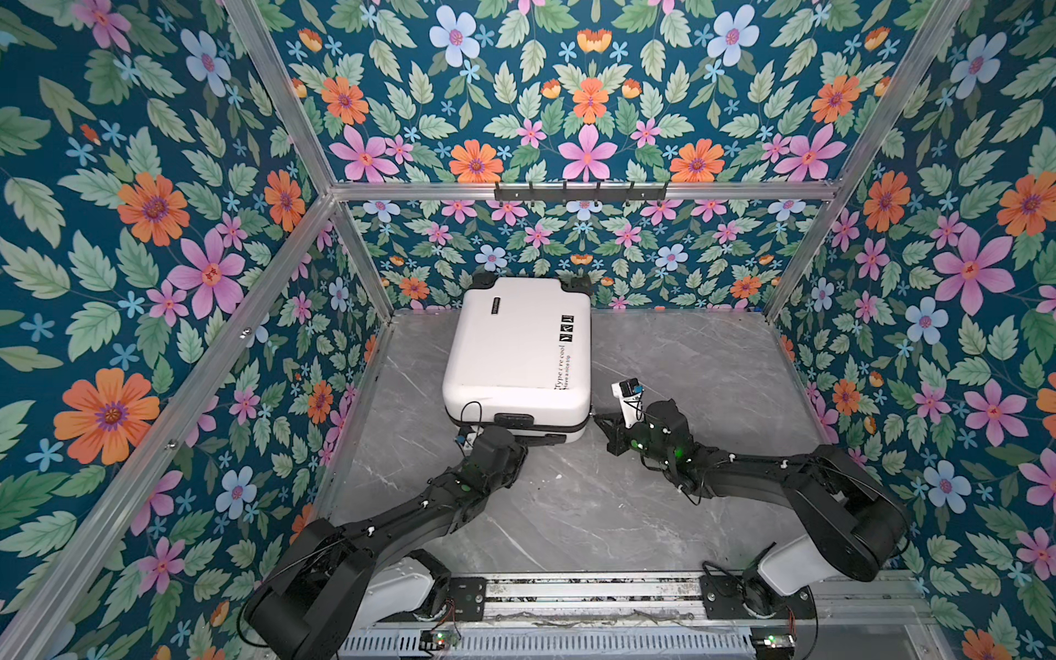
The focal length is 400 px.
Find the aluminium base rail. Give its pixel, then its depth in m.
(514, 599), 0.763 m
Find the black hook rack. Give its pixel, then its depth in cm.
(530, 194), 93.6 cm
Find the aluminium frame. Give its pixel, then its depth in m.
(112, 498), 0.492 m
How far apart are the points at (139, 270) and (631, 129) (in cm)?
86.0
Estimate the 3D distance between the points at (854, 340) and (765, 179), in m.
0.425
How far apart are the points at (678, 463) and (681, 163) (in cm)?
66.0
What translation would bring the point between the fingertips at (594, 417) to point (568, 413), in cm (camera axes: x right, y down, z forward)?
-5.7, -1.8, -6.0
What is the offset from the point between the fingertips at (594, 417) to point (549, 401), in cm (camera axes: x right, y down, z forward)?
-9.5, -4.4, -7.9
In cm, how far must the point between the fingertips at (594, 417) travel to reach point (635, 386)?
14.6
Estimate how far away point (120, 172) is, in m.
0.521
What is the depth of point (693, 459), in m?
0.692
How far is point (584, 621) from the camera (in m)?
0.731
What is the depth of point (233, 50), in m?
0.693
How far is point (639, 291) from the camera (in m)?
1.207
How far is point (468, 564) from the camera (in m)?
0.799
